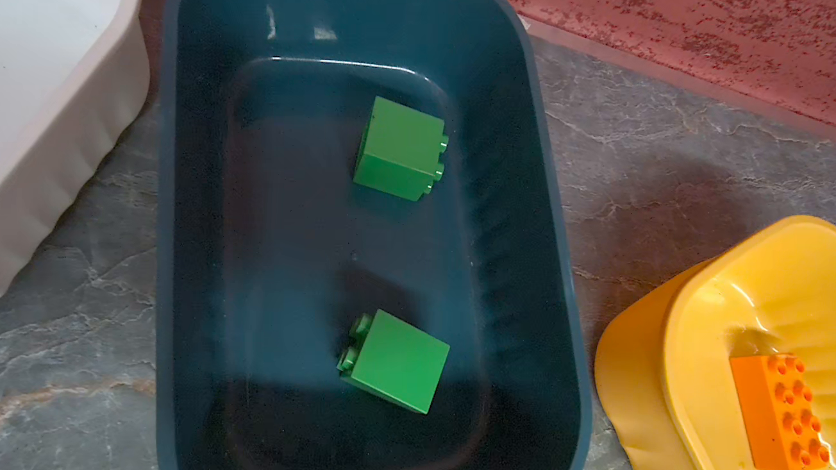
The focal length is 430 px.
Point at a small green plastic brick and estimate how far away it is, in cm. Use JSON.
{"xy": [393, 361], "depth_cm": 19.5}
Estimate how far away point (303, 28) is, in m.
0.230
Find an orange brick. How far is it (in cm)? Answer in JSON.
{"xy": [769, 377], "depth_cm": 26.0}
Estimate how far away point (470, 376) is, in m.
0.234
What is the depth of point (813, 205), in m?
0.332
